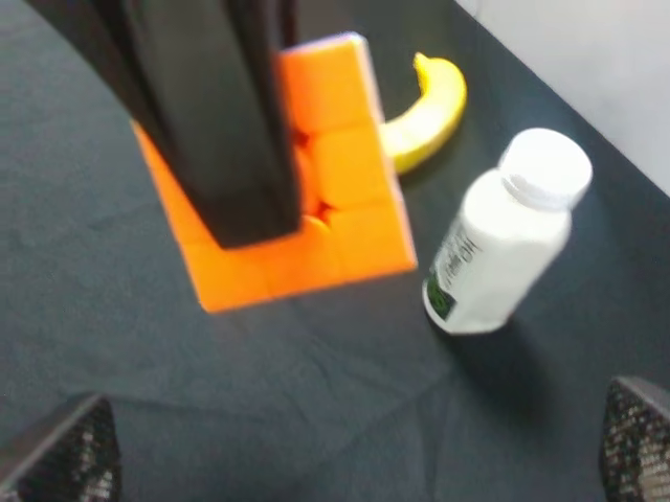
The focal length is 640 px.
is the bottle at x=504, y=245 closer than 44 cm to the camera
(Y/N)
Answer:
Y
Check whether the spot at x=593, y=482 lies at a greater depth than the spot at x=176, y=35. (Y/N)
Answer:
Y
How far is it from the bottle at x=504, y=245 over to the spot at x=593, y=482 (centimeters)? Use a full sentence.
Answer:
Going straight from the bottle at x=504, y=245 to the spot at x=593, y=482 covers 16.8 cm.
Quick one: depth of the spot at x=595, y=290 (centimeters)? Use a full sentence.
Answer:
The camera is separated from the spot at x=595, y=290 by 46.2 cm.
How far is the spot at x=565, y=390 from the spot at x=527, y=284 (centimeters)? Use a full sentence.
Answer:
Measured point to point, the spot at x=565, y=390 and the spot at x=527, y=284 are 9.6 cm apart.
